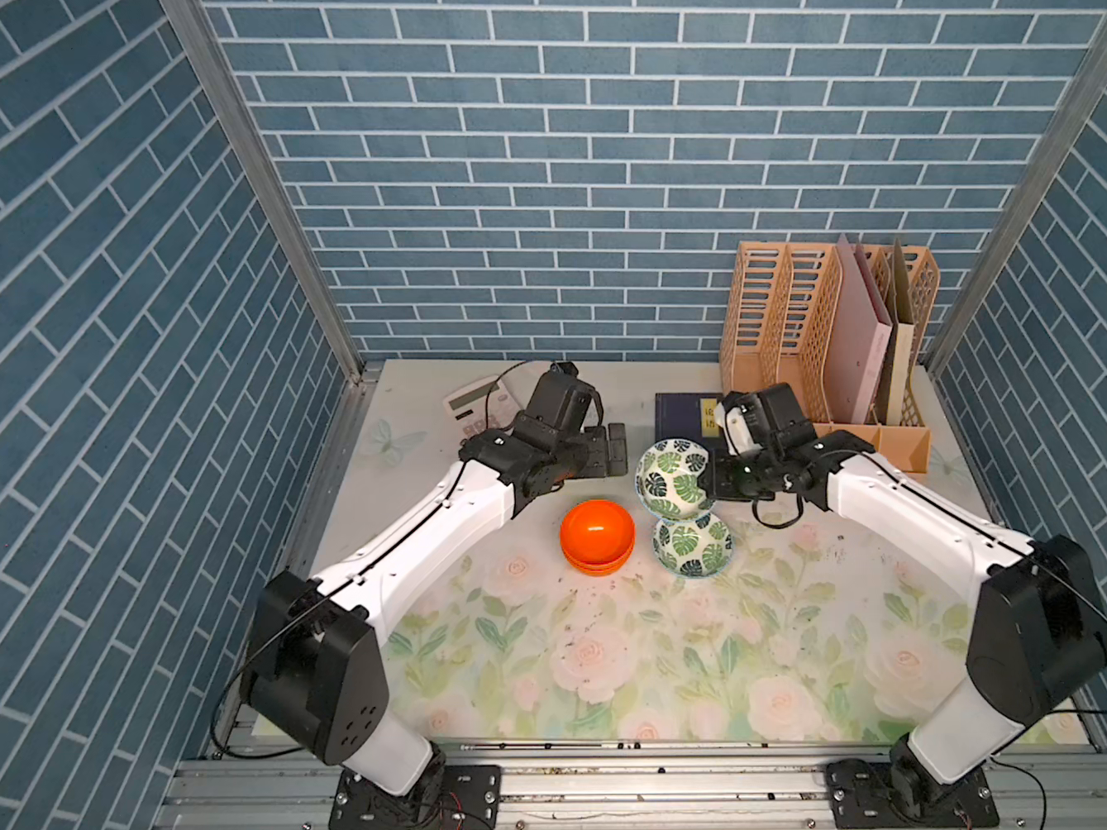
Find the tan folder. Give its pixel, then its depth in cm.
(899, 374), 94.8 cm
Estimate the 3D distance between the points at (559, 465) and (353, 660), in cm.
27.4
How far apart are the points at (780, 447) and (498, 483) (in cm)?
31.8
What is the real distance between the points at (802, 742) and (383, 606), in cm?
61.9
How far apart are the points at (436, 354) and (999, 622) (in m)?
1.07
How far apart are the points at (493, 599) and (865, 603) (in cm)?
56.5
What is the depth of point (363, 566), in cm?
47.0
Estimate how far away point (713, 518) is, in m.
0.95
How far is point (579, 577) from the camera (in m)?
0.93
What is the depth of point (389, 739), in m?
0.56
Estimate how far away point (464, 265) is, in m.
1.09
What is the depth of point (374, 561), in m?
0.47
